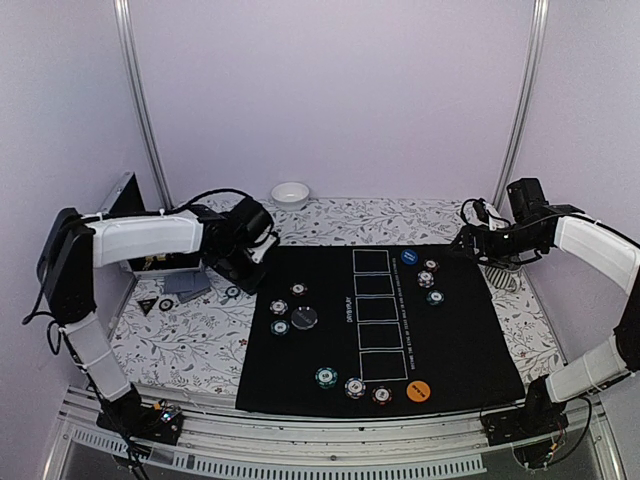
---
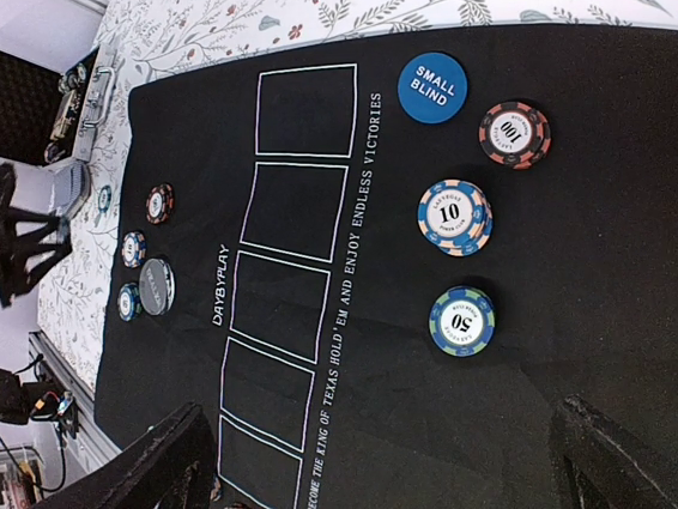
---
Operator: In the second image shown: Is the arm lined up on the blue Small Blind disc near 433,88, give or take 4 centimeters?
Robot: no
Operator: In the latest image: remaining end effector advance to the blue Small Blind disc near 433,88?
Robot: approx. 21.0 centimeters
